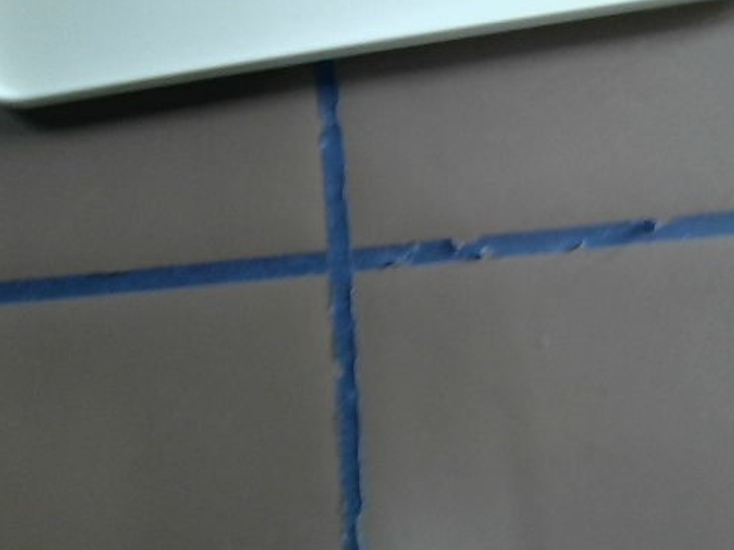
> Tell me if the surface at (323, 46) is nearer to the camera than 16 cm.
Nope
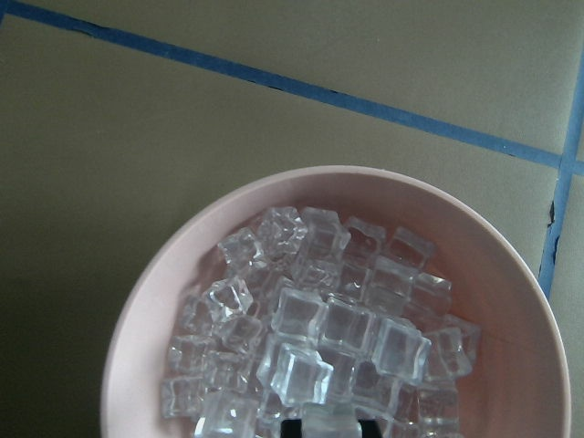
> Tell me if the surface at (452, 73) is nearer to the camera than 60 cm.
Yep
